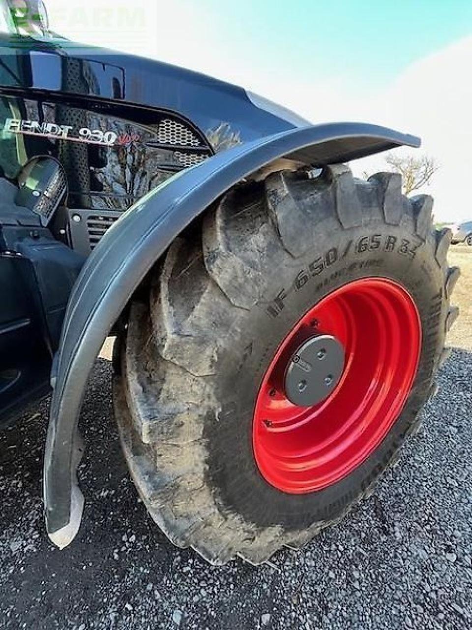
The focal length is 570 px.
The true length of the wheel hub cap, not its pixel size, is 29 centimetres.
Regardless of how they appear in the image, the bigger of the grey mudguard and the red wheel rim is the grey mudguard.
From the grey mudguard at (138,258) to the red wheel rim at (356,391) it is 136 centimetres.
